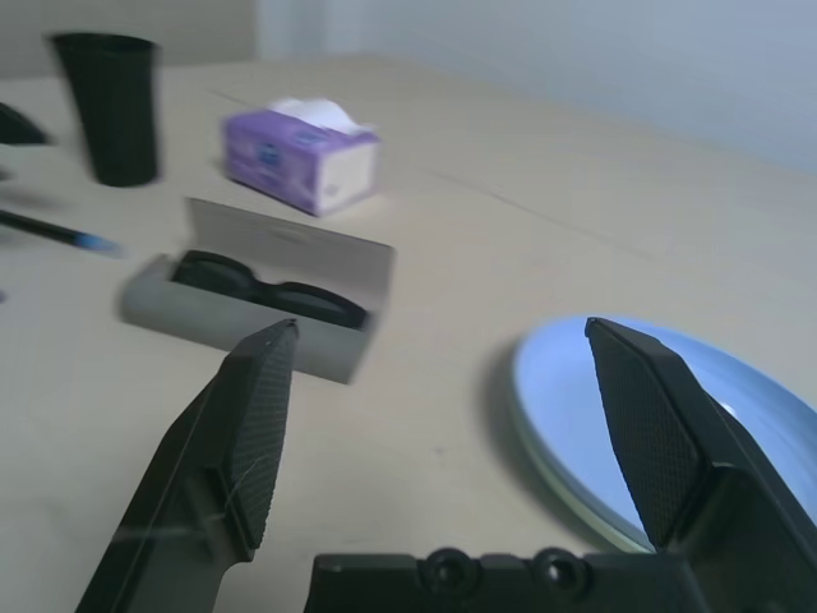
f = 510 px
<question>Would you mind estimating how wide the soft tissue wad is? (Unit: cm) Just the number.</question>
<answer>15.1</answer>
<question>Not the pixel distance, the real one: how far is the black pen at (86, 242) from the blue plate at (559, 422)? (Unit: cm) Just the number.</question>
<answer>36.3</answer>
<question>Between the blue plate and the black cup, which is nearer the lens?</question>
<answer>blue plate</answer>
